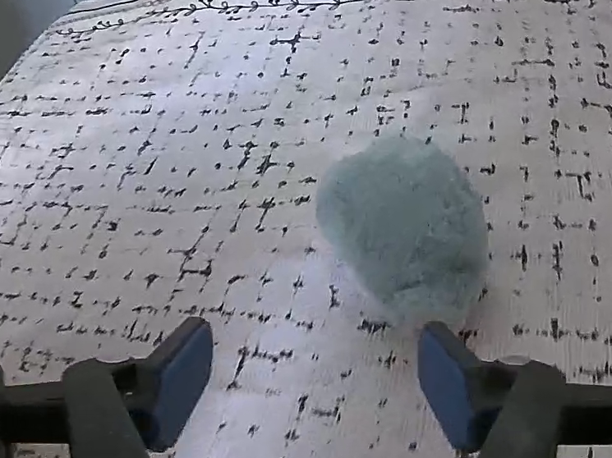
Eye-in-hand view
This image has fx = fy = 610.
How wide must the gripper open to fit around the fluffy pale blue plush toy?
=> about 8.7 centimeters
